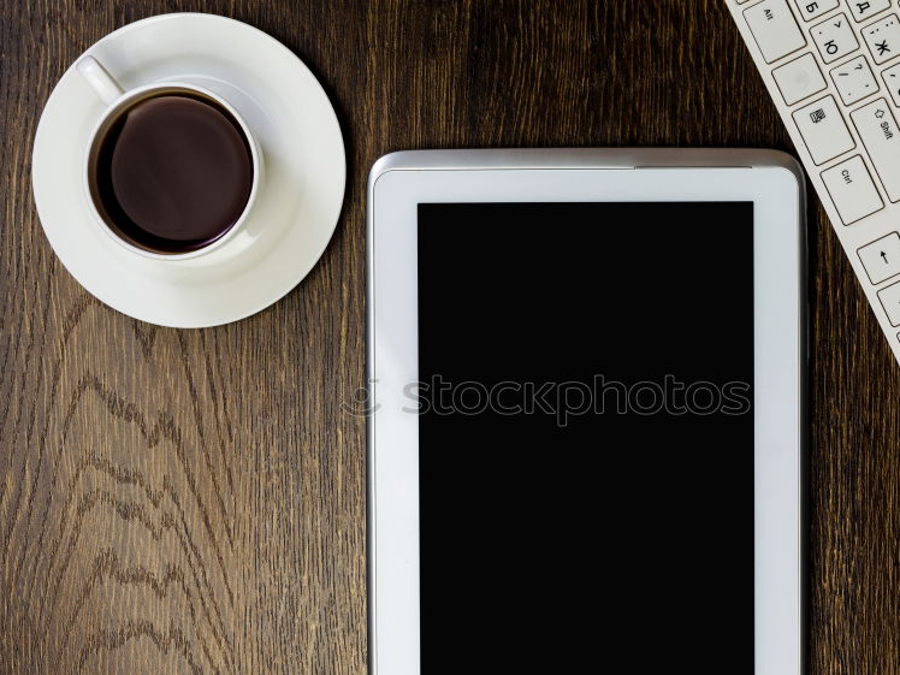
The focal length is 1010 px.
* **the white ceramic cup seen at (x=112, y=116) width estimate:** 6 centimetres.
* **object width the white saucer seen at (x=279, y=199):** 13 centimetres.
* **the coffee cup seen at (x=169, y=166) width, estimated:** 7 centimetres.
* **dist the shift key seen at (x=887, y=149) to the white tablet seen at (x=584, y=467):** 18 centimetres.
